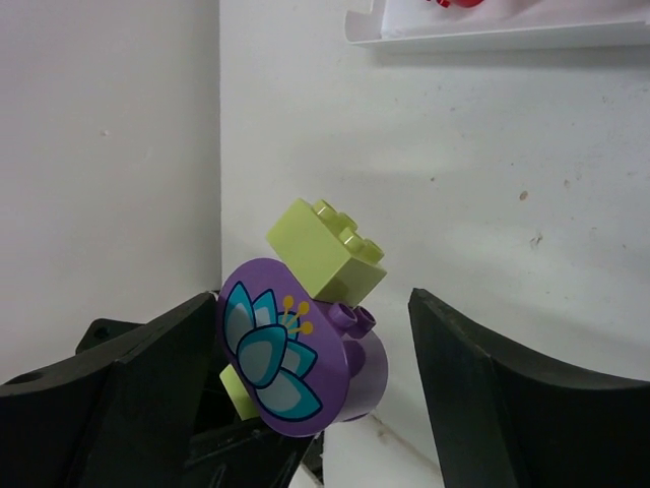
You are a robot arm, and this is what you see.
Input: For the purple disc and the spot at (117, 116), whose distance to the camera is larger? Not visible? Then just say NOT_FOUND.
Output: spot at (117, 116)
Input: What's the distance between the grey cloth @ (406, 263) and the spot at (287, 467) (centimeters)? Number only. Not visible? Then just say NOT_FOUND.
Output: NOT_FOUND
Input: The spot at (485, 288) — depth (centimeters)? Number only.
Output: 25.7
